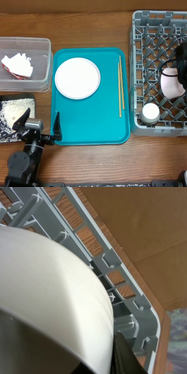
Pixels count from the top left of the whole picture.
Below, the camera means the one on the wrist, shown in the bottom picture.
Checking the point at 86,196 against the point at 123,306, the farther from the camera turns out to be the point at 86,196.
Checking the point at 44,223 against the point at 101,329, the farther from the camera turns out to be the point at 44,223.
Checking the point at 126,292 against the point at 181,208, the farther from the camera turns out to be the point at 181,208.
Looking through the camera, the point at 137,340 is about 28.1 cm away.
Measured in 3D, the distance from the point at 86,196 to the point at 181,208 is 23.2 cm.
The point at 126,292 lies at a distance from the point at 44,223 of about 17.2 cm.
